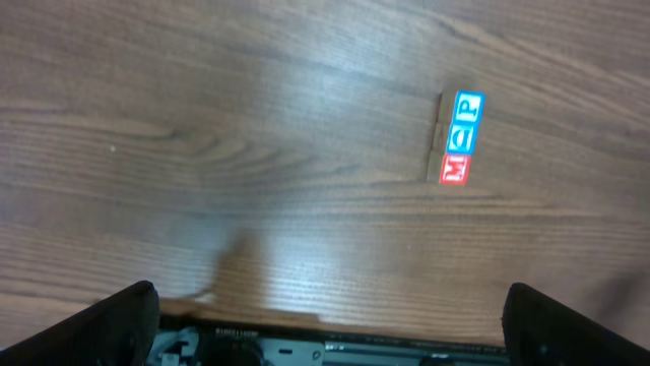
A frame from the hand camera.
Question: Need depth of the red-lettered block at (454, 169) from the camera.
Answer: 334 millimetres

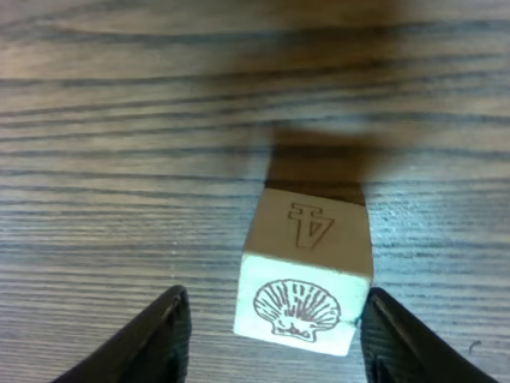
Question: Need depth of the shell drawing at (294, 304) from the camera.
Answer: 96 millimetres

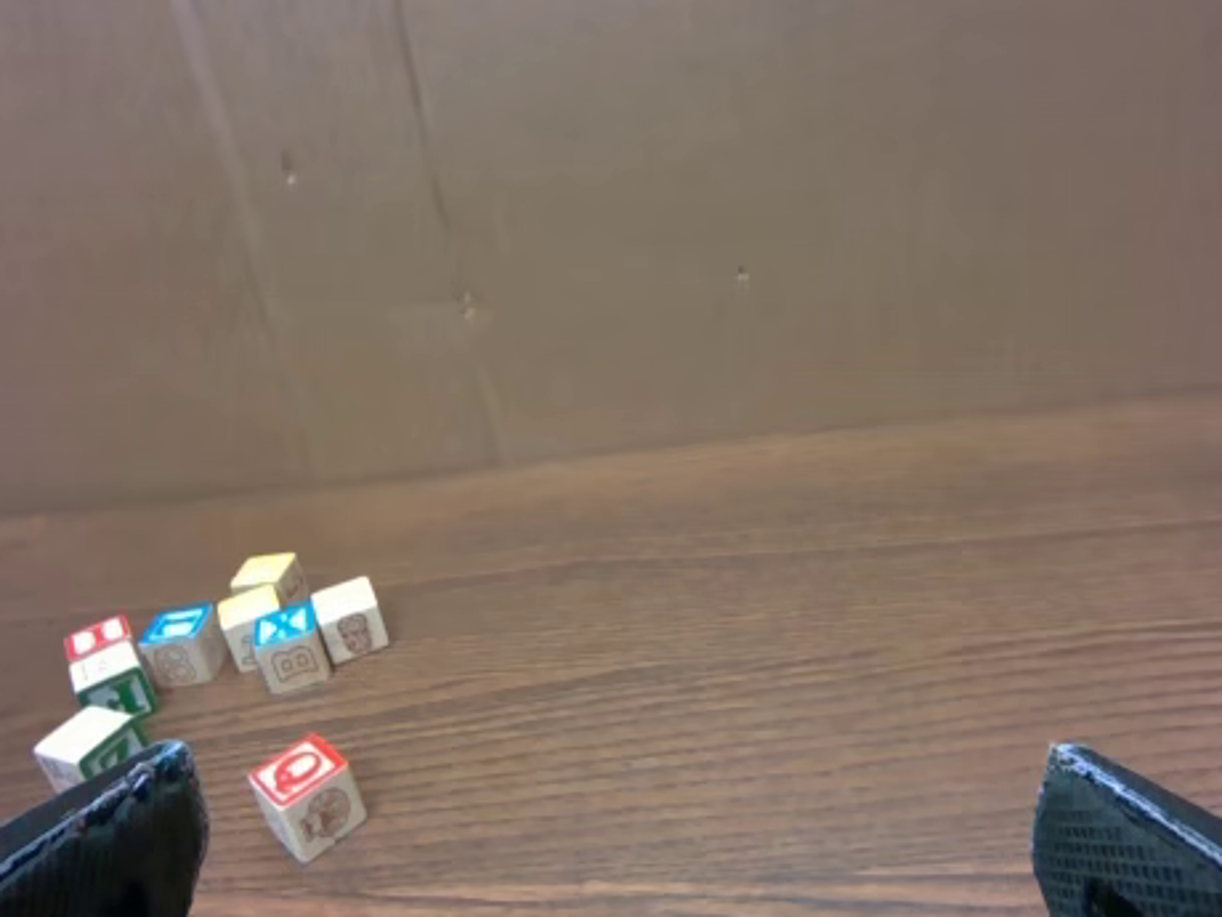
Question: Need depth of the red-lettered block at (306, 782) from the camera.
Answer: 333 millimetres

